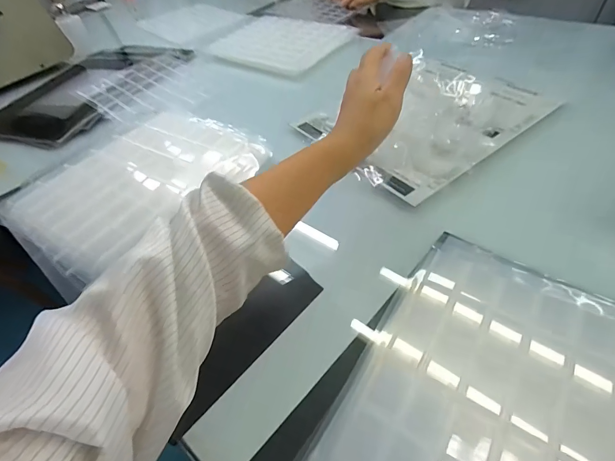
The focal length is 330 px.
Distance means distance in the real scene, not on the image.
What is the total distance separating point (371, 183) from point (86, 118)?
561 millimetres

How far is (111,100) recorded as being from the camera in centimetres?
67.5

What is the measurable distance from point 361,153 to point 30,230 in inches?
15.61

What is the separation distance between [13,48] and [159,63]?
347 mm

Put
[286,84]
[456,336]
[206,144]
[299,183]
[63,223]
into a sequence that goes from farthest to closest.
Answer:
[286,84] → [456,336] → [206,144] → [63,223] → [299,183]

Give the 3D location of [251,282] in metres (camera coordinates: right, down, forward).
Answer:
(-0.045, 0.042, 0.268)

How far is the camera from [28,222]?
0.405 metres

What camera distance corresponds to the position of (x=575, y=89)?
58.1 cm

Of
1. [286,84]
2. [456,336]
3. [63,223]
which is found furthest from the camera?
[286,84]

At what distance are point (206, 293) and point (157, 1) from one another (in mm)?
1678

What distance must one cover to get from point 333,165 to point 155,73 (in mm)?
635

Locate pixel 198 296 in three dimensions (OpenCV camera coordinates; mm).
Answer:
(-75, 46, 230)

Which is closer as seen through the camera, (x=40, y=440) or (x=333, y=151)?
(x=40, y=440)

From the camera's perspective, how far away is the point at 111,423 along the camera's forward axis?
16.2 cm

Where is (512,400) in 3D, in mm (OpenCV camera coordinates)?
(359, 299, 587)

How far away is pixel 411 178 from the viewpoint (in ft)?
1.442

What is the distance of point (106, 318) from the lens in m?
0.197

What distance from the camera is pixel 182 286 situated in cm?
22.5

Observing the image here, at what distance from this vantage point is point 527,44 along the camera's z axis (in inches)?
27.80

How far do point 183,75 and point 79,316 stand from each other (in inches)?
26.56

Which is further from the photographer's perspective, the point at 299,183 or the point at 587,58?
the point at 587,58

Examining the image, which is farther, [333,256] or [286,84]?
[286,84]

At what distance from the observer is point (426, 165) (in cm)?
44.7
